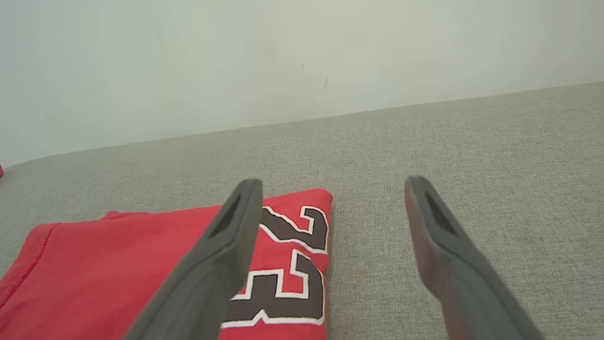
As far as I can tell, pixel x=569, y=9 is 48.0 centimetres from the camera.
The camera's distance to pixel x=16, y=228 comes out to 39.1 centimetres.
The camera sees pixel x=601, y=34 at a depth of 48.4 centimetres.
Pixel x=569, y=9 and pixel x=433, y=133 sit about 35.2 centimetres from each other.
Pixel x=16, y=228 and pixel x=601, y=34 sit about 79.3 centimetres from each other.
The real-world distance between pixel x=576, y=339 and pixel x=160, y=162 is approximately 43.0 centimetres.
From the viewpoint of this photo, pixel x=576, y=339 is 15.9 centimetres away.
Pixel x=433, y=133 is at a depth of 35.3 centimetres.
